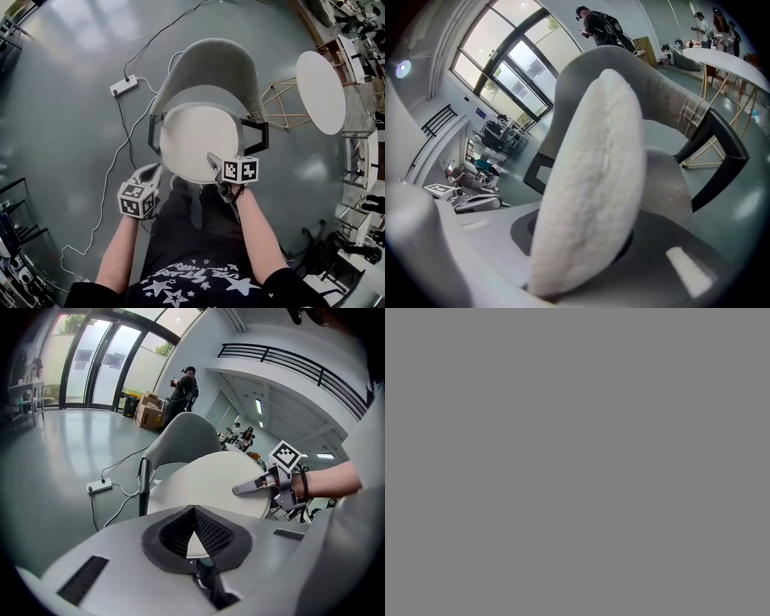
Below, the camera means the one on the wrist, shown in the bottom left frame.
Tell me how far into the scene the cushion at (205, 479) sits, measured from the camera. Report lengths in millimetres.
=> Looks like 255 millimetres.
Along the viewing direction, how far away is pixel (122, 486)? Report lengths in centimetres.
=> Somewhere near 69.3 centimetres.
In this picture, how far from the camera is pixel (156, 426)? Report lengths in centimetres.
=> That's 206.4 centimetres.
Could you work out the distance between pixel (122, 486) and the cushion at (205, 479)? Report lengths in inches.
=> approx 32.5 inches
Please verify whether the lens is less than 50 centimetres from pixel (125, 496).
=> no
